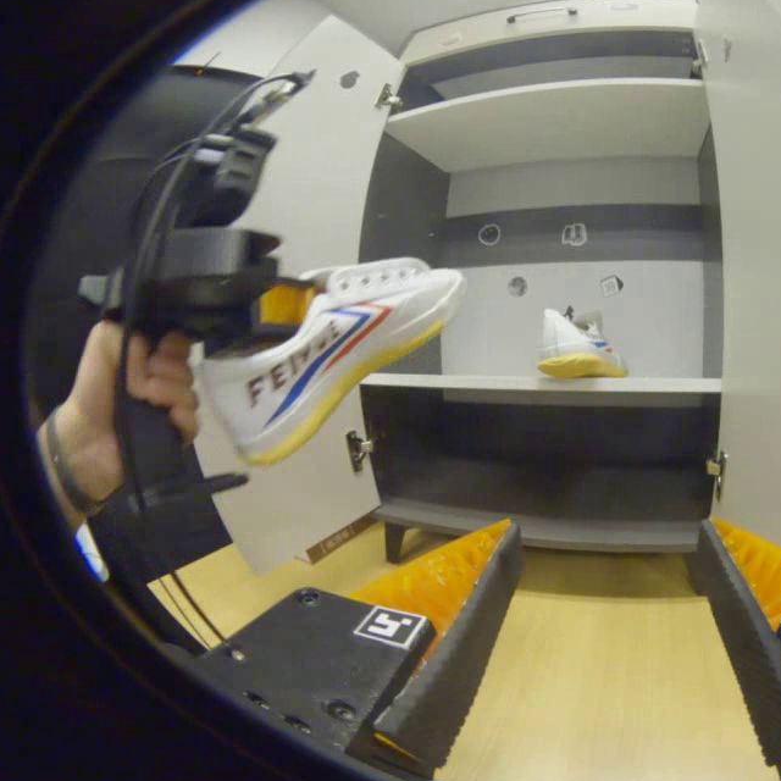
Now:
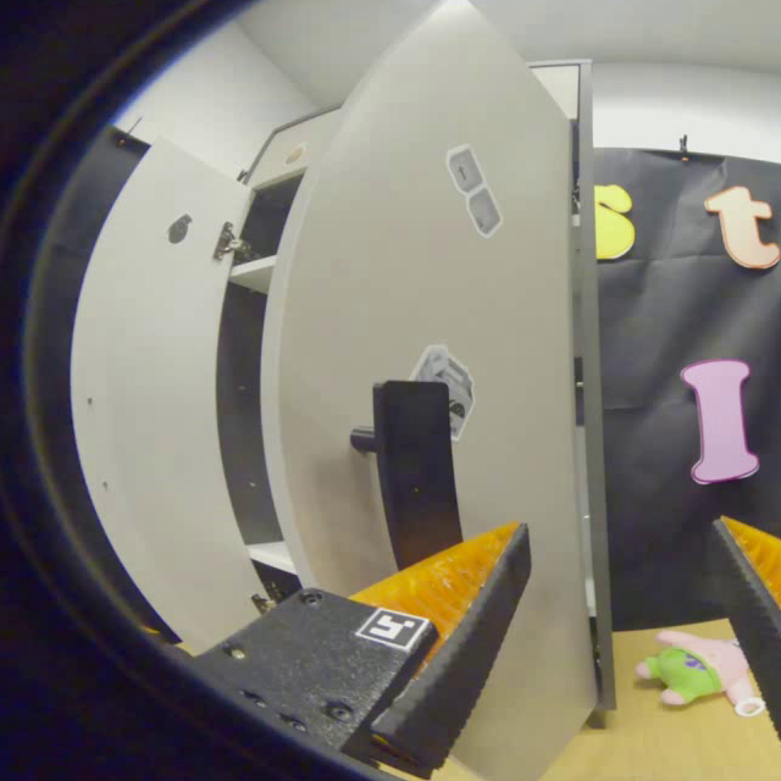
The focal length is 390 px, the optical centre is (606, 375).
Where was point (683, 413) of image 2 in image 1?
hidden
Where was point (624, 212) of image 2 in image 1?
hidden
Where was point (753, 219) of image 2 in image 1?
out of view
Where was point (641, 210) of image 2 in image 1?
hidden
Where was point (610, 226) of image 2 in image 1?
hidden
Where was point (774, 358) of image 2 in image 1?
out of view
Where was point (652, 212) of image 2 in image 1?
hidden
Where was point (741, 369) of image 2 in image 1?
out of view
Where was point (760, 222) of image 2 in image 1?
out of view
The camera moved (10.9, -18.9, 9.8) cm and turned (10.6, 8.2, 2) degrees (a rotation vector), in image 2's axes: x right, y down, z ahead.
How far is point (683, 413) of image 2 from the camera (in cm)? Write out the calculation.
In image 1: hidden, so can't triangulate
Depth by eye ≈ 80.8 cm
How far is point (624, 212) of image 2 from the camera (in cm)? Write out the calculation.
In image 1: hidden, so can't triangulate
Depth by eye ≈ 89.4 cm
